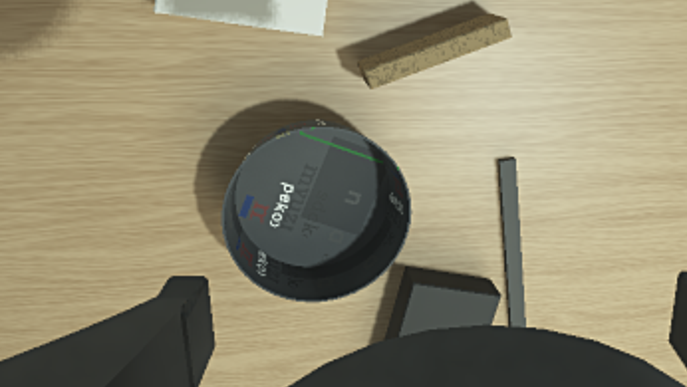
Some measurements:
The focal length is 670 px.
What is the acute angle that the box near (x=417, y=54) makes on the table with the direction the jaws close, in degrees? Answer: 18°
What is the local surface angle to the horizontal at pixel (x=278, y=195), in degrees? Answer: 0°
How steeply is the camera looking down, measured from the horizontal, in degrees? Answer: 68°
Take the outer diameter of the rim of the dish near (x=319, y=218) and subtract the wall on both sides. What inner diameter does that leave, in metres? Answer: 0.09m
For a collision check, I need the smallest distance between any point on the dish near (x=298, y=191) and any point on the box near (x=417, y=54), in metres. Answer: 0.02m
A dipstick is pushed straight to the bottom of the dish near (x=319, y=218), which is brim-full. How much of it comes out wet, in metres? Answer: 0.03m
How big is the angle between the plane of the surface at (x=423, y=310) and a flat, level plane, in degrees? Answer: 0°
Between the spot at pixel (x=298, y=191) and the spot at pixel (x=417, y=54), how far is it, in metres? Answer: 0.10m
